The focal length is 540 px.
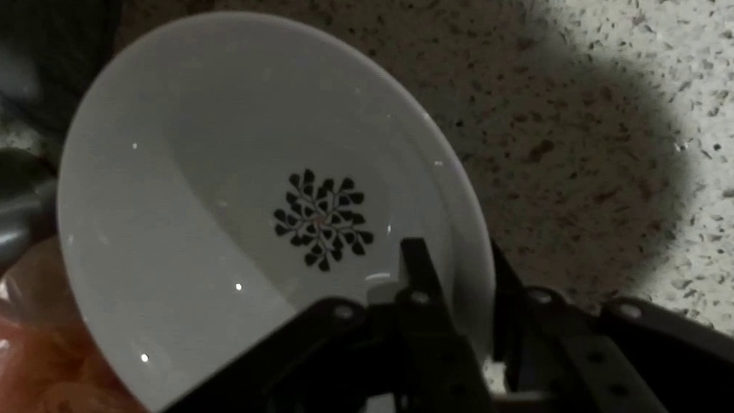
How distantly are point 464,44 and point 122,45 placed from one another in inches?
5.80

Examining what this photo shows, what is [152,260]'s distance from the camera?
0.20 meters

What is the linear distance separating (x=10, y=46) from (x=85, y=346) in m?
0.14

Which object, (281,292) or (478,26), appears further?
(281,292)

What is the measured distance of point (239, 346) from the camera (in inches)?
8.49

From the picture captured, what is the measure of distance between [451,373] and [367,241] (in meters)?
0.12

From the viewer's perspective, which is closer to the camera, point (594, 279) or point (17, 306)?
point (594, 279)

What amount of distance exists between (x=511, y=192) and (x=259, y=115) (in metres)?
0.09

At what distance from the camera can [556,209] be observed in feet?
0.62

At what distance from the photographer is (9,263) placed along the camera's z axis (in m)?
0.23

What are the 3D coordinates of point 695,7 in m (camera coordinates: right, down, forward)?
(0.098, -0.059, 0.164)

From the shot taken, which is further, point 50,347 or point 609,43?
point 50,347

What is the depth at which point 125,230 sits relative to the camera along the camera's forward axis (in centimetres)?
19.6

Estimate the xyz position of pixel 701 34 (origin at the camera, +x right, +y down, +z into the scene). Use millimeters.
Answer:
(100, -52, 166)

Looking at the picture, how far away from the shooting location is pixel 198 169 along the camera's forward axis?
0.20m

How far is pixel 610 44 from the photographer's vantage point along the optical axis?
0.17m

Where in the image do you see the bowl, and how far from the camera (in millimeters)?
(190, 156), 199 millimeters

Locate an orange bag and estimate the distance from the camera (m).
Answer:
(51, 381), 0.213 m

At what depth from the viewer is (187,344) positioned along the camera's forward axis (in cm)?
20.8
